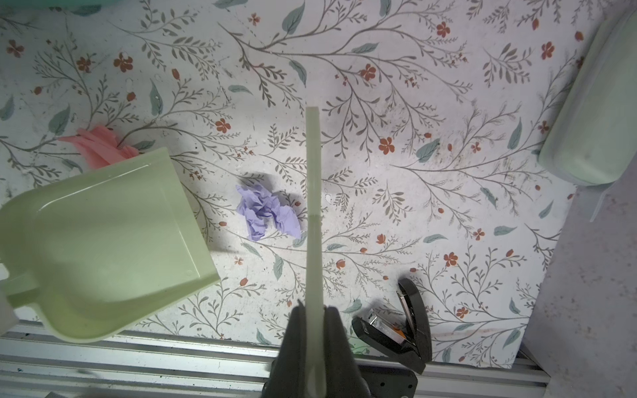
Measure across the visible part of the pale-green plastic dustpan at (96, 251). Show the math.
True span ≈ 12.1 cm
Edges: (66, 179), (127, 325)
Span in the image = sqrt((127 - 66)^2 + (325 - 179)^2) = 158 px
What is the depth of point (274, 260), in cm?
26.5
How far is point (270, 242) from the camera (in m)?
0.261
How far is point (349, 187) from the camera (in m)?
0.259
